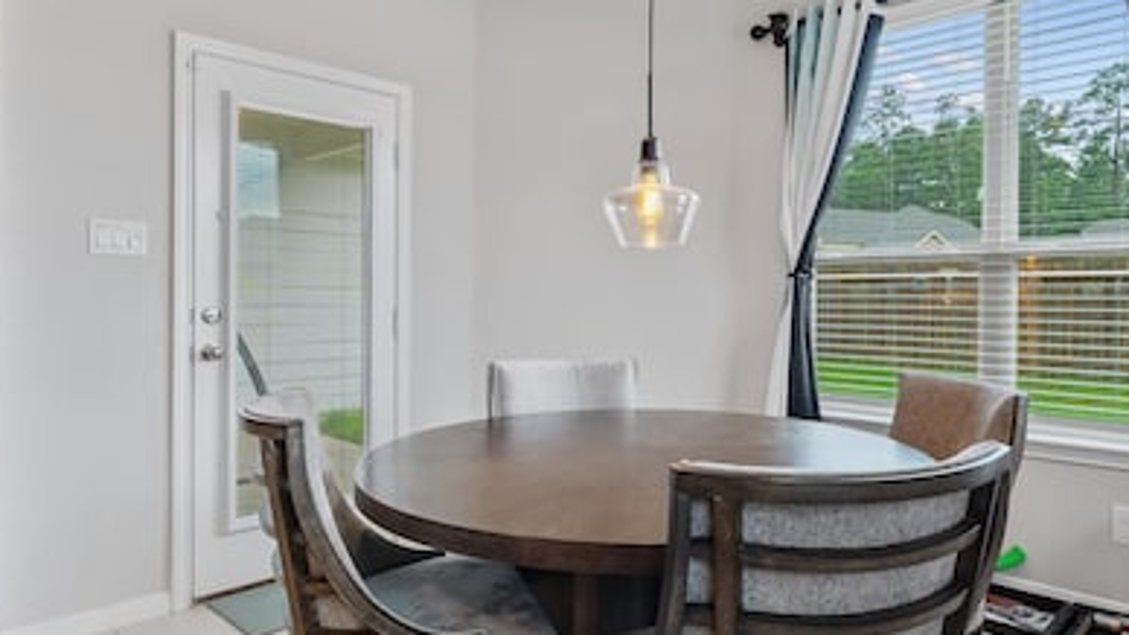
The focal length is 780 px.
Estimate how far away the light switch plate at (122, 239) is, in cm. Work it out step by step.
Edge pixels: (87, 236), (149, 238)
Physical span ≈ 20.9 cm
Apparent span = sqrt((149 - 87)^2 + (238 - 236)^2) = 62 px
Distance = focal length * physical span / apparent span = 780 * 20.9 / 62 = 262.9 cm
